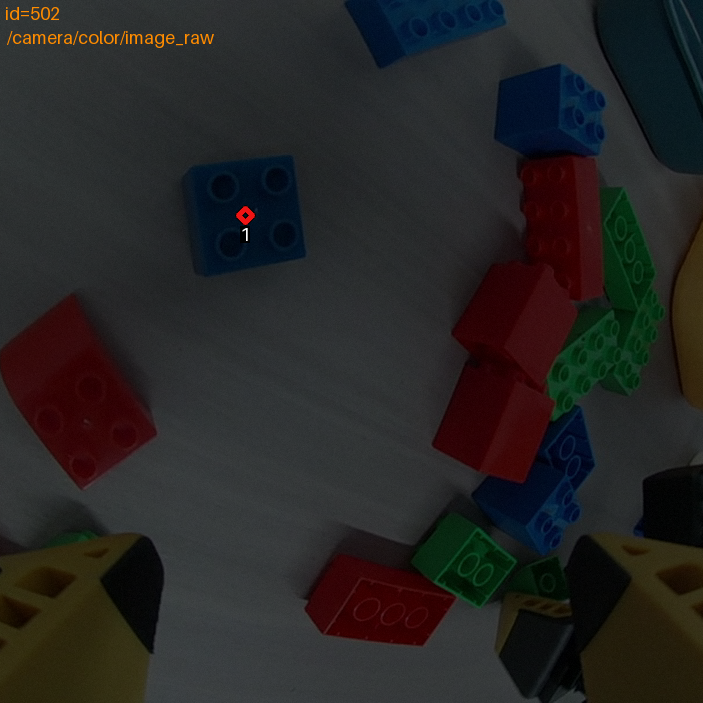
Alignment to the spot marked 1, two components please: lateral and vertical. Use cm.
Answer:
The lateral and vertical move bringing the gripper in line with the spot marked 1 is 3.1 centimetres to the left and 5.6 centimetres up.
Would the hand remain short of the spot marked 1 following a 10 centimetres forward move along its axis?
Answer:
No.
